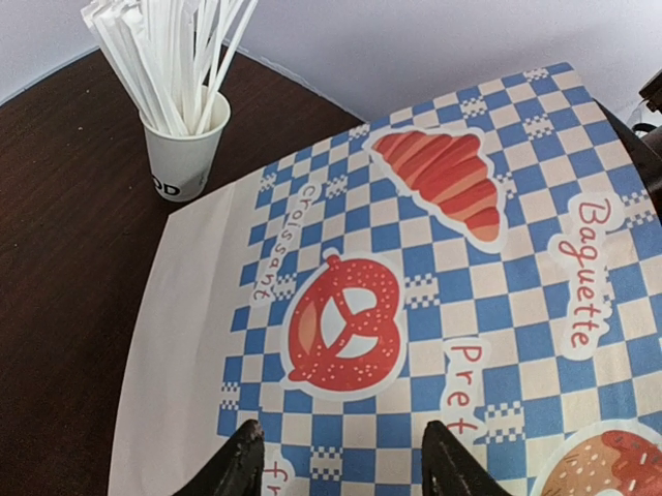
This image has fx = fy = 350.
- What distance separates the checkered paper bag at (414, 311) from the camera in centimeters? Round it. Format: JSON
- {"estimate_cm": 13}
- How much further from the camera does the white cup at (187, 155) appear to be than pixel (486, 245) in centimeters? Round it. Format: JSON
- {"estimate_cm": 17}
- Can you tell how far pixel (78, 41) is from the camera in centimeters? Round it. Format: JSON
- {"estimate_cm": 40}
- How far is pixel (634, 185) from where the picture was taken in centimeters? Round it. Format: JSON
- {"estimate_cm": 10}
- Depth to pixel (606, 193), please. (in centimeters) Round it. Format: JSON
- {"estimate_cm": 10}
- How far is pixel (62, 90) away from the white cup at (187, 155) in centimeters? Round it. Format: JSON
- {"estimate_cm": 32}
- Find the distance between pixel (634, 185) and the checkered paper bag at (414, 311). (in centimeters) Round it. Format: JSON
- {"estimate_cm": 10}
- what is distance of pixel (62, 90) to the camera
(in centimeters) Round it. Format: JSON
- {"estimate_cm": 36}
